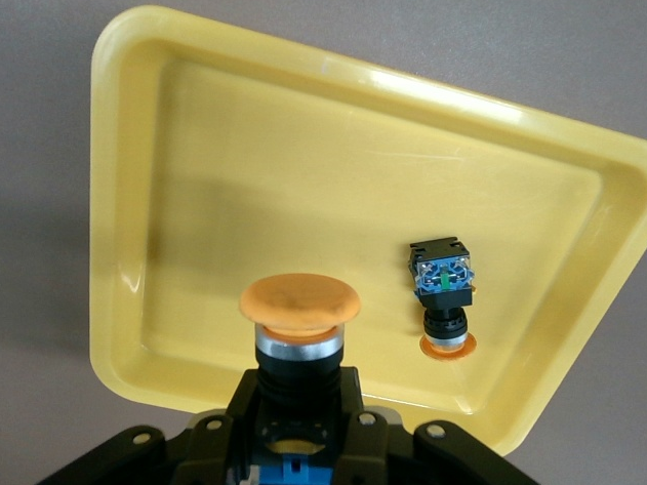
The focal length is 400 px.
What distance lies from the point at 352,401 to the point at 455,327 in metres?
0.151

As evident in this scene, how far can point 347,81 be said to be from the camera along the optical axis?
0.674 ft

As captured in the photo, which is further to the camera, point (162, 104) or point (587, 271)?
point (587, 271)

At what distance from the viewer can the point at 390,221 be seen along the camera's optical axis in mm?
265

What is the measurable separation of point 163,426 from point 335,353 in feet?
0.946

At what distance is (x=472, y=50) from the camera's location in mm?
224

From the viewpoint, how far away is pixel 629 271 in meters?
0.244

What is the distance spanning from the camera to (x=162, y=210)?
264 millimetres

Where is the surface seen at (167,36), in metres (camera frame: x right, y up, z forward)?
(-0.078, 0.103, 0.198)

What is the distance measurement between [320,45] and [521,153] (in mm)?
138

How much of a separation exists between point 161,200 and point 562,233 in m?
0.269

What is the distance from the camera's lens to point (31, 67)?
232mm

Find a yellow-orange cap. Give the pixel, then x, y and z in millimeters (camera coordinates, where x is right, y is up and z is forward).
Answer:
(300, 302), at (-7, -19, 122)

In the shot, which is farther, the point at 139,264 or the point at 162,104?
the point at 139,264

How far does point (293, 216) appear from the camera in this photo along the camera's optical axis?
264 mm

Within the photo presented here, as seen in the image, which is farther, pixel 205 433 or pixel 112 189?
pixel 112 189

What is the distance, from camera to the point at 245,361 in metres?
0.314

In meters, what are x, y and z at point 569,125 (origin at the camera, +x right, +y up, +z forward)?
(0.133, 0.063, 0.212)

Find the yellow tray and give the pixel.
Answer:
[251, 183]
